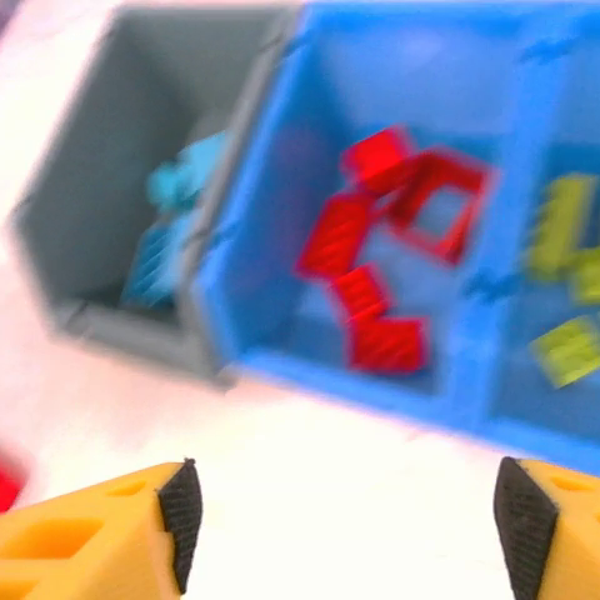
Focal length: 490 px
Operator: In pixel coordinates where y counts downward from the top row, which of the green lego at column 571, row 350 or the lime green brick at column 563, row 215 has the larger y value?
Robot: the green lego
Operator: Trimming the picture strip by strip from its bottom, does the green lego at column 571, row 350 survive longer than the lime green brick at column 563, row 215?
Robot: no
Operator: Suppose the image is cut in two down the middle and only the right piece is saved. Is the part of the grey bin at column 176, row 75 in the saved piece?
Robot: no
